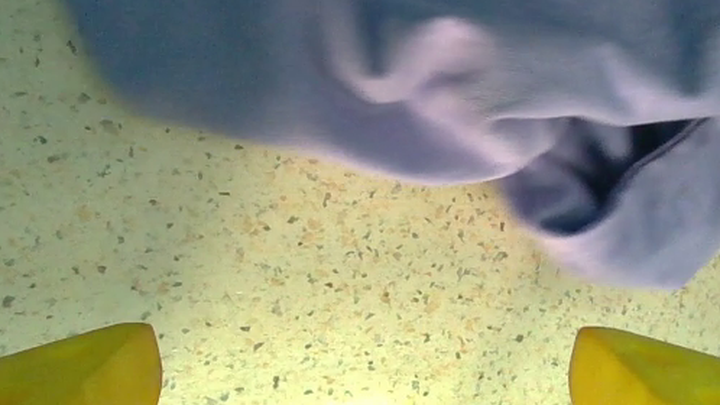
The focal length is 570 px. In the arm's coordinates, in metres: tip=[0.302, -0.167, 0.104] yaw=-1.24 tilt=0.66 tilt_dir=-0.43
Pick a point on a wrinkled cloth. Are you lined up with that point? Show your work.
Wrinkled cloth: at (553, 2)
Spot straight below the gripper: (223, 256)
Offset right in the picture ≈ 0.112 m
Offset up in the picture ≈ 0.086 m
Picture right, in the arm's axes = (cos(yaw), sin(yaw)) = (cos(-1.24), sin(-1.24)) = (0.325, -0.946)
Picture up, in the arm's axes = (-sin(yaw), cos(yaw)) = (0.946, 0.325)
Move = offset right × picture right + offset up × picture up = 0.112 × (0.325, -0.946) + 0.086 × (0.946, 0.325) = (0.118, -0.078) m
Goal = tip + move = (0.302, -0.167) + (0.118, -0.078) = (0.420, -0.245) m
Distance to move = √(0.118² + (-0.078)²) = 0.141 m
Lined up (within 0.02 m)? 0.141 ≥ 0.02, so no
